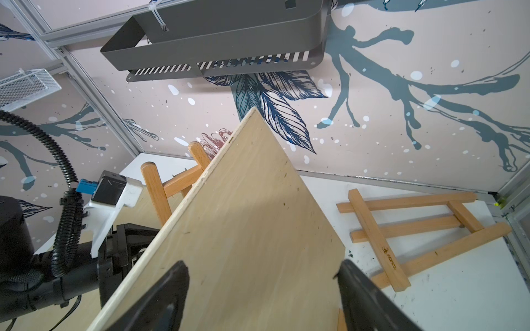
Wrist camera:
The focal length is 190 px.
State the distance between the gripper fingertips and the plywood board near column 251, row 235. Use centimeters. Leave out the unit.
=> 8.2
